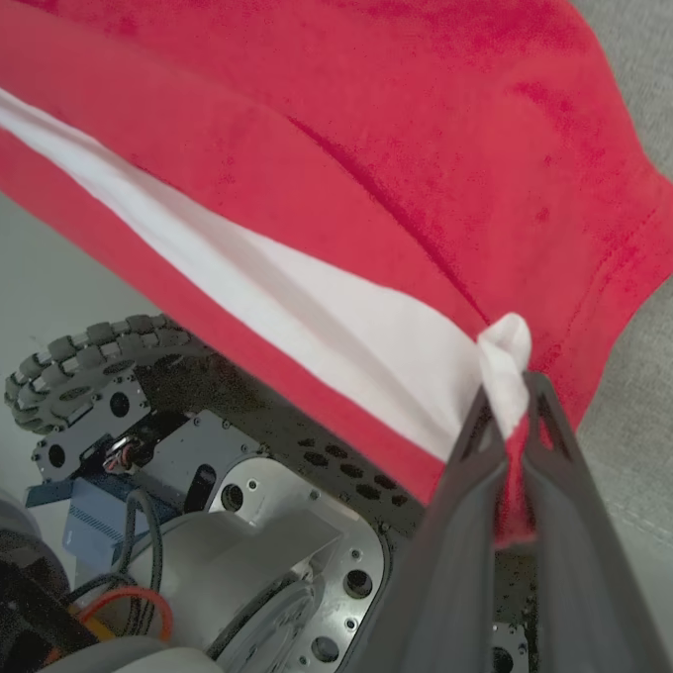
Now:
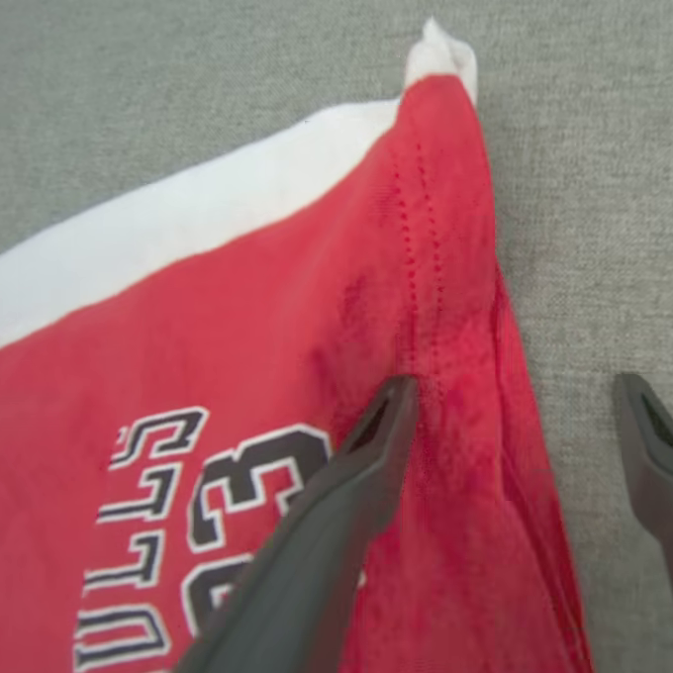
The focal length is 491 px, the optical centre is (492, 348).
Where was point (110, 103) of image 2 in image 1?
out of view
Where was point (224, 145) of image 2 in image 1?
out of view
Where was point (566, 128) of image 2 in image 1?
out of view
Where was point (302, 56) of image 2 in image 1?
out of view
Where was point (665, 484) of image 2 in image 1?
on the gripper
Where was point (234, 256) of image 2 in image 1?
out of view
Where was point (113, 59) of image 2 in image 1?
out of view
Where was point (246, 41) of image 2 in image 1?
out of view
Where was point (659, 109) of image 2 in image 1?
out of view
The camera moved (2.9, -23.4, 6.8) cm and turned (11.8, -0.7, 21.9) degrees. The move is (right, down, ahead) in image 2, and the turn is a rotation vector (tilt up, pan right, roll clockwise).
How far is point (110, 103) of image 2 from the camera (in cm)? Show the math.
In image 1: out of view, so can't triangulate
Depth ≈ 16.0 cm
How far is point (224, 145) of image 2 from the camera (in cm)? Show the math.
In image 1: out of view, so can't triangulate
Depth ≈ 14.4 cm
